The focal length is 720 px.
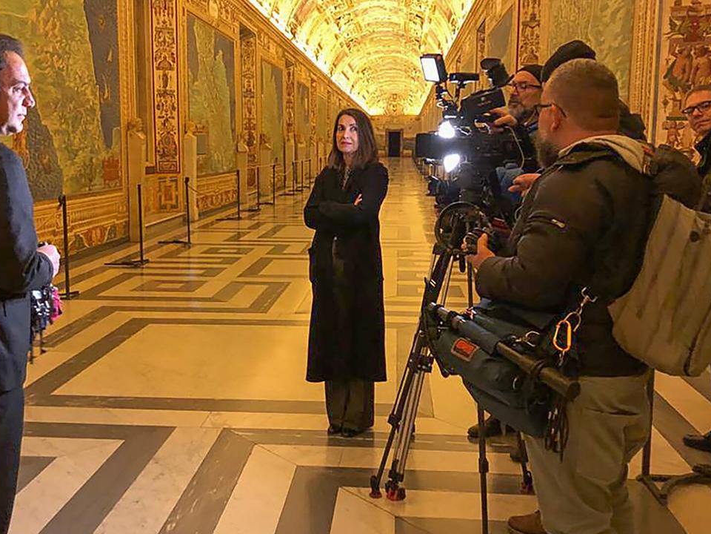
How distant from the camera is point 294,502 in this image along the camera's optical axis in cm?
348

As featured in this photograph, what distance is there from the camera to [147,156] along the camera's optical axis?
14.0 meters

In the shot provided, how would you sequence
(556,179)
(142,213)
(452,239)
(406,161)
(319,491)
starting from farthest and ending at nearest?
1. (406,161)
2. (142,213)
3. (319,491)
4. (452,239)
5. (556,179)

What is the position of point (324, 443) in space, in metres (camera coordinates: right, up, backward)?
(-0.18, -1.02, -4.16)

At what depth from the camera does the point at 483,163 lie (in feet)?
11.3

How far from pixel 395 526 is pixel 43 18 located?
856cm

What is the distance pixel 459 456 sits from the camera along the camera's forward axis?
4036mm

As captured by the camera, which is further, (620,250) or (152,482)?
(152,482)

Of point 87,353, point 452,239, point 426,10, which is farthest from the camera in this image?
point 426,10

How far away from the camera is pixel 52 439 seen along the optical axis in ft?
13.7

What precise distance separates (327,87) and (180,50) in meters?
24.9

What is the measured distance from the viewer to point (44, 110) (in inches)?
367

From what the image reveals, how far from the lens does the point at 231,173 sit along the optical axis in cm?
1901

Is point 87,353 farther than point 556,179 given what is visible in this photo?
Yes

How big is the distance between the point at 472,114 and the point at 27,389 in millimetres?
3558

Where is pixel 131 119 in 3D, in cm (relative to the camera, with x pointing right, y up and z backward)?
(-386, 255, -1238)

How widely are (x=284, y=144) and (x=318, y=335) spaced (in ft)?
75.4

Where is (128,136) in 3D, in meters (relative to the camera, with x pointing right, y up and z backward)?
(-3.89, 2.24, -12.28)

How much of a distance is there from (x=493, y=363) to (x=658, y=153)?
0.79 metres

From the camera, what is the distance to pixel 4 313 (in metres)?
2.19

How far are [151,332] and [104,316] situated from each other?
850mm

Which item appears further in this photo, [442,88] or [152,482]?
[442,88]

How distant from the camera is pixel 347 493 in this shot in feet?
11.7
